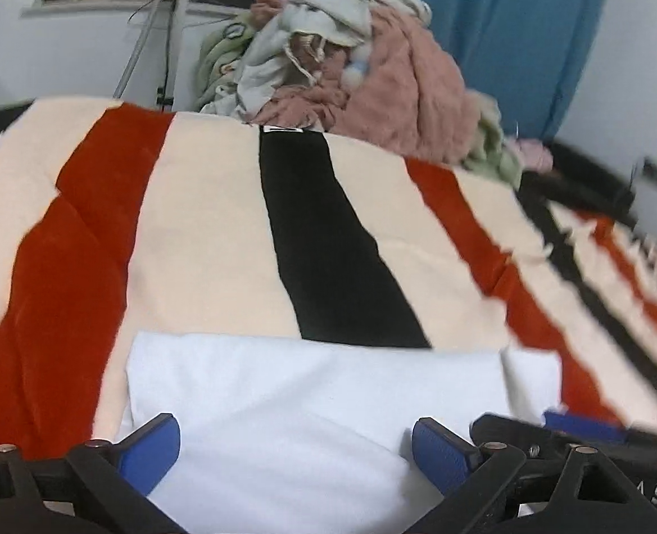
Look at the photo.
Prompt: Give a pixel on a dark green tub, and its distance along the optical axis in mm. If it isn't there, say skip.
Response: skip

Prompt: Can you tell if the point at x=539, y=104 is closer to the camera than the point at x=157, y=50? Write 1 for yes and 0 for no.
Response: 0

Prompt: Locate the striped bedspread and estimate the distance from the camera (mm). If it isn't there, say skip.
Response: x=203, y=245, 310 mm

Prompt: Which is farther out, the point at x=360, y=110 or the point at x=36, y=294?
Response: Of the point at x=360, y=110 and the point at x=36, y=294, the one with the larger depth is the point at x=360, y=110.

